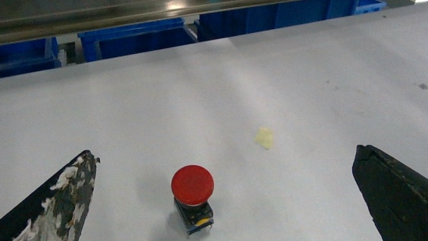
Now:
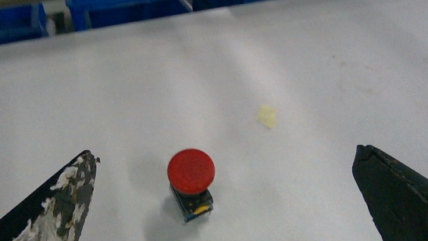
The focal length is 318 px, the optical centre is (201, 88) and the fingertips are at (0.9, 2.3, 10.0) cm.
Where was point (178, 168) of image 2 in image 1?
[180, 182]
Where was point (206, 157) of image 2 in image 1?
[206, 172]
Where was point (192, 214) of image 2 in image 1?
[194, 226]
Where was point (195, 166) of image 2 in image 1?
[196, 180]
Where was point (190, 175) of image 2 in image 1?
[192, 188]
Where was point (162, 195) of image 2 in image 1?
[167, 210]
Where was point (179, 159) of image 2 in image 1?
[181, 174]
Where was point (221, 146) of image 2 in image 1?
[221, 165]
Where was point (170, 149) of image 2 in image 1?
[174, 166]
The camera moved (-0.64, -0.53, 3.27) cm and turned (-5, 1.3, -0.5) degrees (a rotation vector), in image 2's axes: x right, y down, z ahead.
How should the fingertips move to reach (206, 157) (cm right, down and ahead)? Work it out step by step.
Match in image 1: (206, 172)
Lens distortion: small
Without the rotation = (206, 172) rotated by (5, -1.3, 0.5) degrees = (198, 143)
Disparity in y = 143 - 157 = -14 px
Pixels from centre = 143 - 88 = 55 px
Depth = (focal length · move down - pixels from centre · move ahead) / disparity = (318 · (-0.53) - 55 · 3.27) / (-14) = (-168.54 - 179.85) / (-14) = -348.39 / (-14) = 24.9 cm
Right of the camera = (x - centre x) · depth / focal length = (206 - 201) · 24.9 / 318 = 0.4 cm
Down from the camera = (y - centre y) · depth / focal length = (157 - 88) · 24.9 / 318 = 5.4 cm
From the fingertips = (right, down, depth) - fingertips = (0.4, 5.4, 24.9) - (0.9, 2.3, 10.0) = (-0.5, 3.1, 14.9) cm
Between the fingers? no
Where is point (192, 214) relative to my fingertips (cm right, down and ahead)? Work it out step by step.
Match in image 1: (194, 226)
Lens distortion: small
Without the rotation = (194, 226) rotated by (5, -1.3, 0.5) degrees = (186, 194)
Disparity in y = 194 - 214 = -20 px
Pixels from centre = 194 - 88 = 106 px
Depth = (focal length · move down - pixels from centre · move ahead) / disparity = (318 · (-0.53) - 106 · 3.27) / (-20) = (-168.54 - 346.62) / (-20) = -515.16 / (-20) = 25.8 cm
Right of the camera = (x - centre x) · depth / focal length = (192 - 201) · 25.8 / 318 = -0.7 cm
Down from the camera = (y - centre y) · depth / focal length = (214 - 88) · 25.8 / 318 = 10.2 cm
From the fingertips = (right, down, depth) - fingertips = (-0.7, 10.2, 25.8) - (0.9, 2.3, 10.0) = (-1.6, 7.9, 15.8) cm
Between the fingers? no
